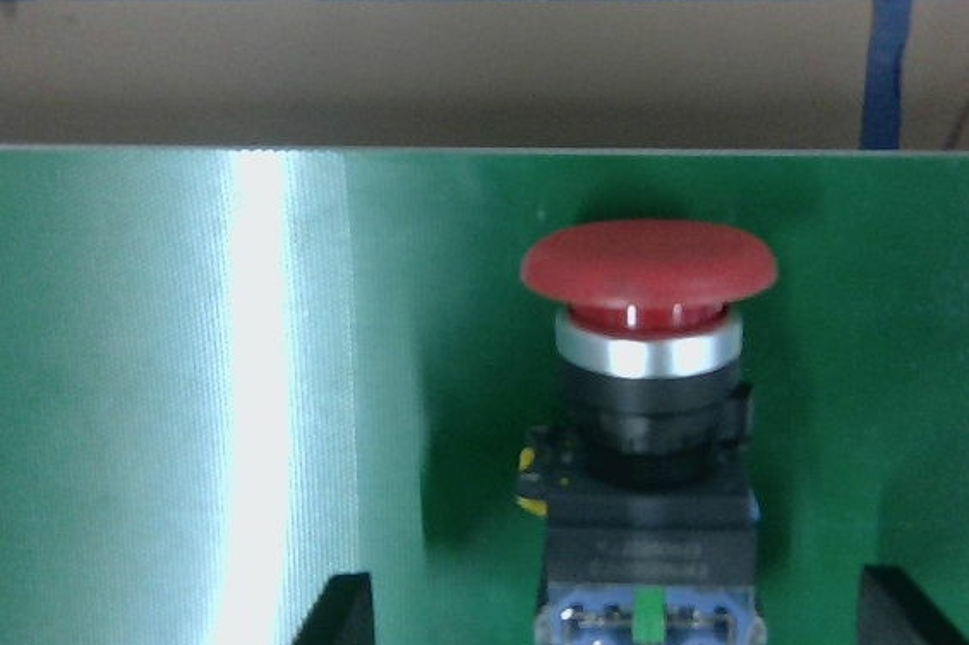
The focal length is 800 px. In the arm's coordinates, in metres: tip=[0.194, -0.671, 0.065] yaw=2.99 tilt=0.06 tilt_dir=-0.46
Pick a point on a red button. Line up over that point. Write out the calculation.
Red button: at (630, 275)
Going straight down, the gripper lands at: (610, 587)
Gap right in the picture ≈ 0.004 m
Gap up in the picture ≈ 0.065 m
Picture right, in the arm's axes = (cos(yaw), sin(yaw)) = (cos(2.99), sin(2.99)) = (-0.989, 0.151)
Picture up, in the arm's axes = (-sin(yaw), cos(yaw)) = (-0.151, -0.989)
Move = gap right · picture right + gap up · picture up = 0.004 · (-0.989, 0.151) + 0.065 · (-0.151, -0.989) = (-0.014, -0.064) m
Target = tip + move = (0.194, -0.671) + (-0.014, -0.064) = (0.180, -0.735) m
Length of the move = √((-0.014)² + (-0.064)²) = 0.066 m
Lined up before the move (within 0.02 m)? 0.066 ≥ 0.02, so no
